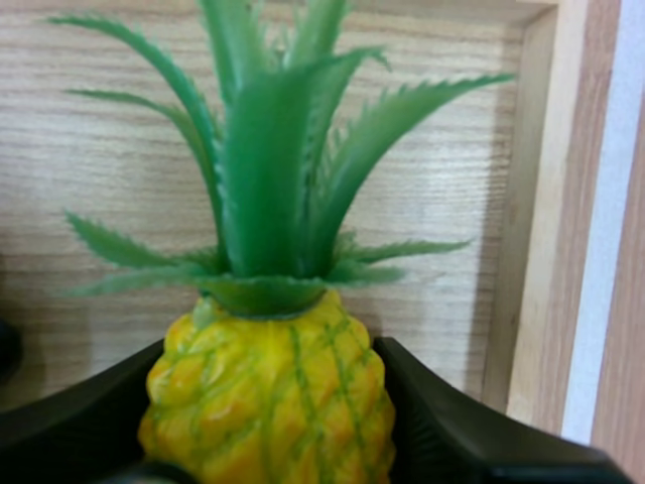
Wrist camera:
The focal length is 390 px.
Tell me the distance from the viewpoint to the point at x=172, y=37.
10.7 cm
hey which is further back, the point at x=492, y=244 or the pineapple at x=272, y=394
The point at x=492, y=244
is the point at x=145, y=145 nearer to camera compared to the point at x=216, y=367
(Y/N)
N
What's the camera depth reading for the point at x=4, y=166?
10.9 cm
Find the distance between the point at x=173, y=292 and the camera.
11.8 cm
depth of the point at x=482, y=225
12.3 cm
